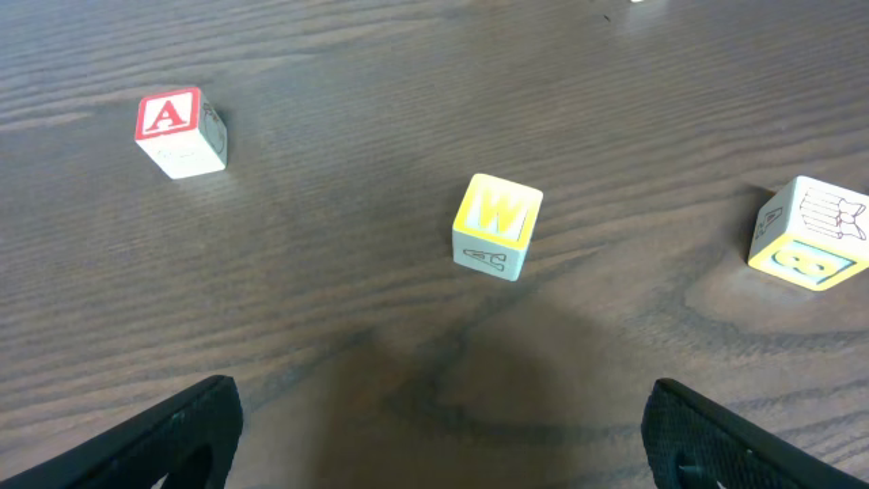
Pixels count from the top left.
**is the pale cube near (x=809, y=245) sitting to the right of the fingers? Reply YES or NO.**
YES

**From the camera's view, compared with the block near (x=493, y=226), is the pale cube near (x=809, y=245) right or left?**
right

